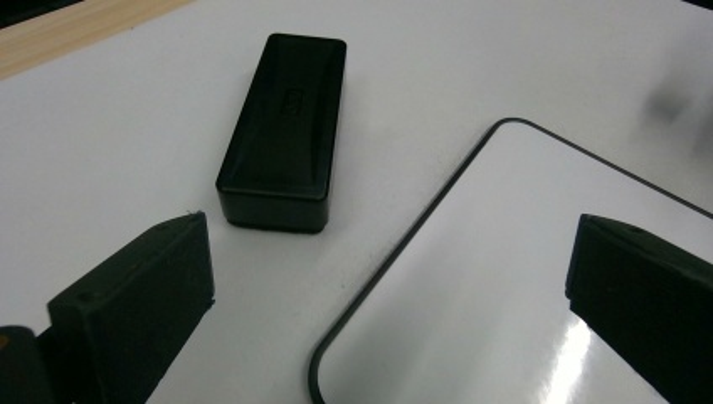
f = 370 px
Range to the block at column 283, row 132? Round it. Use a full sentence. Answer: Measured from the camera, the block at column 283, row 132 is 0.18 m away.
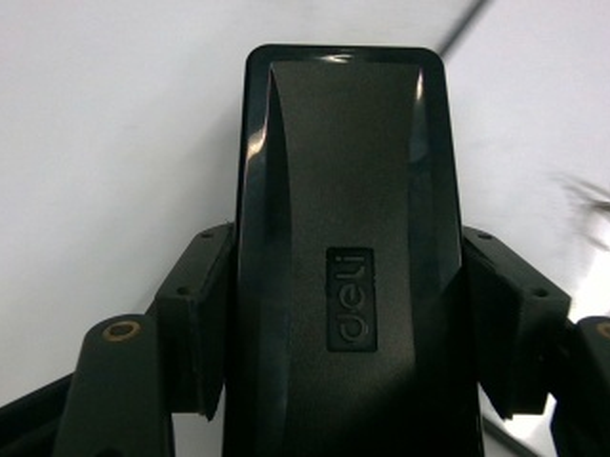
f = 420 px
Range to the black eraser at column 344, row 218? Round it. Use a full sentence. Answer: Measured from the camera, the black eraser at column 344, row 218 is 0.08 m away.
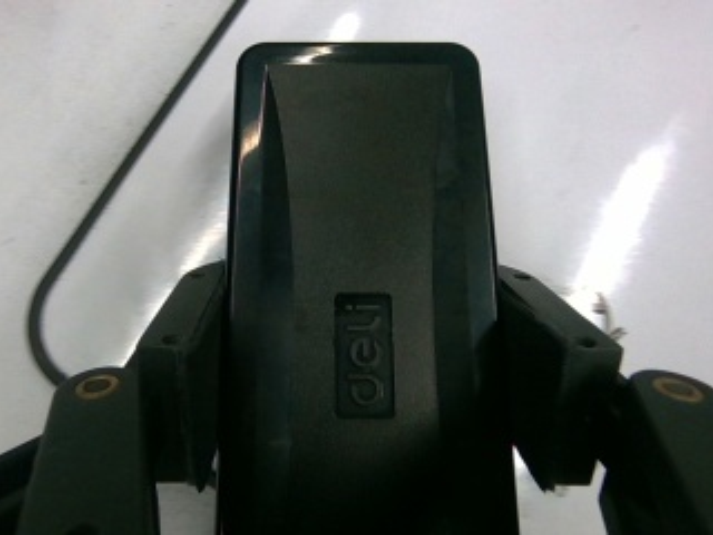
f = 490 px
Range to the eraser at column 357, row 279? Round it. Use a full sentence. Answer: Measured from the camera, the eraser at column 357, row 279 is 0.08 m away.
